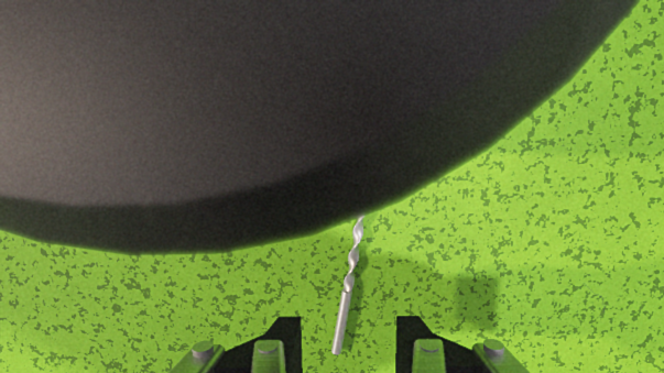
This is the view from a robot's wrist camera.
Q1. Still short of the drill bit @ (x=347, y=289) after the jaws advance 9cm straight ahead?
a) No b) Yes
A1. a

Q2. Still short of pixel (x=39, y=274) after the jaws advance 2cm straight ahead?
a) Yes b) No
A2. a

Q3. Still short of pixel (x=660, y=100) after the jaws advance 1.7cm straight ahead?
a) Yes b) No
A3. a

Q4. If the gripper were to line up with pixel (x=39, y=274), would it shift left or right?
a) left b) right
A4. a

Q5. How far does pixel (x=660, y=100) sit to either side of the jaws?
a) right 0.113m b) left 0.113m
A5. a

